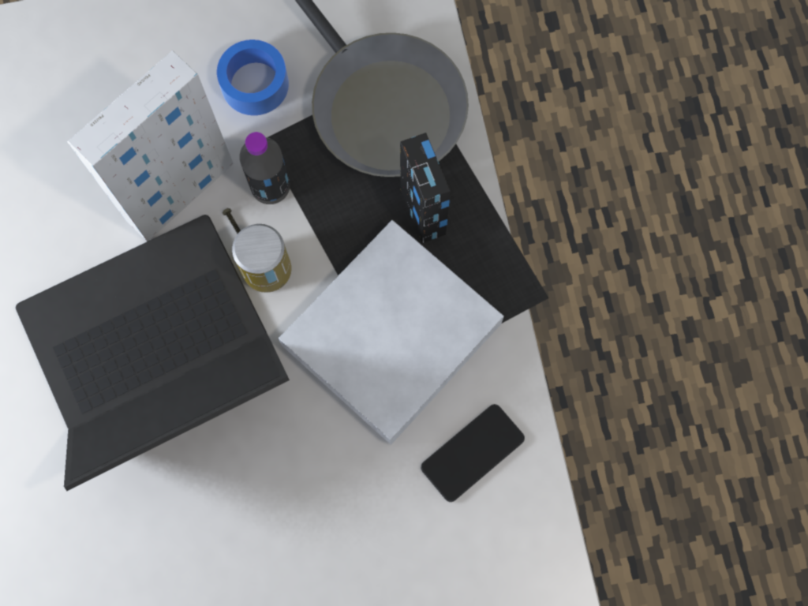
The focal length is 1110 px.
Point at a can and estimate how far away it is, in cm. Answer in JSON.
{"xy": [262, 257], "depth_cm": 156.0}
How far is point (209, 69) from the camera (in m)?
1.756
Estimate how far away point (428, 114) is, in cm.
173.0
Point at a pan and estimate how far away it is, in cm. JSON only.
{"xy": [385, 97], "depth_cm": 173.7}
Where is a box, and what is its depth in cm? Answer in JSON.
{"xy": [391, 331], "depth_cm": 159.1}
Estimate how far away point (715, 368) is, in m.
2.483
